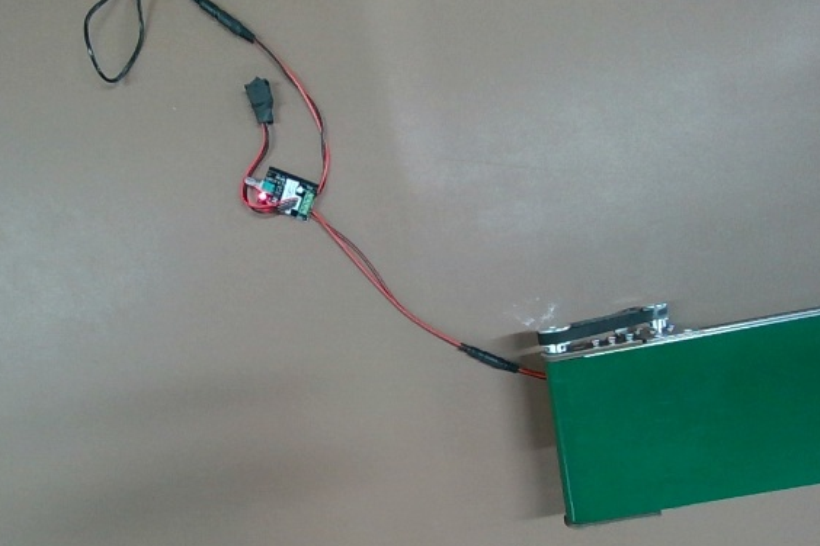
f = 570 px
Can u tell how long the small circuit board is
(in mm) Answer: 52
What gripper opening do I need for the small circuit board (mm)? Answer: 34
